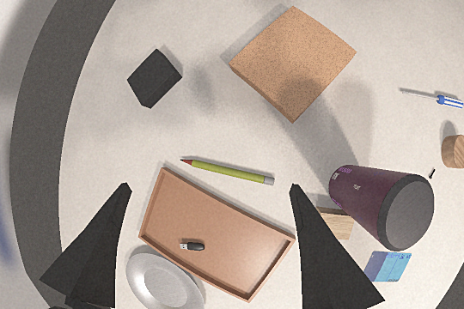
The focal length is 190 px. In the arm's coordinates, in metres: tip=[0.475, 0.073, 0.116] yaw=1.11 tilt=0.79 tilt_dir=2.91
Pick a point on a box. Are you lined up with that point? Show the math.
Box: pixel (292, 62)
Spot straight below the gripper: (244, 170)
Error right in the picture ≈ 0.063 m
Error up in the picture ≈ 0.125 m
Picture right, in the arm's axes = (cos(yaw), sin(yaw)) = (cos(1.11), sin(1.11)) = (0.445, 0.896)
Picture up, in the arm's axes = (-sin(yaw), cos(yaw)) = (-0.896, 0.445)
Move = error right * picture right + error up * picture up = 0.063 * (0.445, 0.896) + 0.125 * (-0.896, 0.445) = (-0.084, 0.112) m
Goal = tip + move = (0.475, 0.073) + (-0.084, 0.112) = (0.391, 0.185) m
Length of the move = sqrt((-0.084)^2 + 0.112^2) = 0.140 m
Lined up (within 0.02 m)? 0.140 >= 0.02, so no
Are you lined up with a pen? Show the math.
Pen: pixel (231, 172)
Spot straight below the gripper: (244, 170)
Error right in the picture ≈ -0.015 m
Error up in the picture ≈ -0.002 m
Picture right, in the arm's axes = (cos(yaw), sin(yaw)) = (cos(1.11), sin(1.11)) = (0.445, 0.896)
Picture up, in the arm's axes = (-sin(yaw), cos(yaw)) = (-0.896, 0.445)
Move = error right * picture right + error up * picture up = -0.015 * (0.445, 0.896) + (-0.002) * (-0.896, 0.445) = (-0.005, -0.014) m
Goal = tip + move = (0.475, 0.073) + (-0.005, -0.014) = (0.470, 0.059) m
Length of the move = sqrt((-0.005)^2 + (-0.014)^2) = 0.015 m
Lined up (within 0.02 m)? 0.015 < 0.02, so yes
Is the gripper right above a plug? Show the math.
Plug: pixel (192, 245)
Spot straight below the gripper: (244, 170)
Error right in the picture ≈ -0.070 m
Error up in the picture ≈ -0.105 m
Picture right, in the arm's axes = (cos(yaw), sin(yaw)) = (cos(1.11), sin(1.11)) = (0.445, 0.896)
Picture up, in the arm's axes = (-sin(yaw), cos(yaw)) = (-0.896, 0.445)
Move = error right * picture right + error up * picture up = -0.070 * (0.445, 0.896) + (-0.105) * (-0.896, 0.445) = (0.063, -0.109) m
Goal = tip + move = (0.475, 0.073) + (0.063, -0.109) = (0.538, -0.036) m
Length of the move = sqrt(0.063^2 + (-0.109)^2) = 0.126 m
Lined up (within 0.02 m)? 0.126 >= 0.02, so no
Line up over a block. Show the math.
Block: pixel (337, 221)
Spot straight below the gripper: (244, 170)
Error right in the picture ≈ 0.111 m
Error up in the picture ≈ -0.058 m
Picture right, in the arm's axes = (cos(yaw), sin(yaw)) = (cos(1.11), sin(1.11)) = (0.445, 0.896)
Picture up, in the arm's axes = (-sin(yaw), cos(yaw)) = (-0.896, 0.445)
Move = error right * picture right + error up * picture up = 0.111 * (0.445, 0.896) + (-0.058) * (-0.896, 0.445) = (0.101, 0.074) m
Goal = tip + move = (0.475, 0.073) + (0.101, 0.074) = (0.576, 0.147) m
Length of the move = sqrt(0.101^2 + 0.074^2) = 0.125 m
Lined up before the move (within 0.02 m)? 0.125 >= 0.02, so no
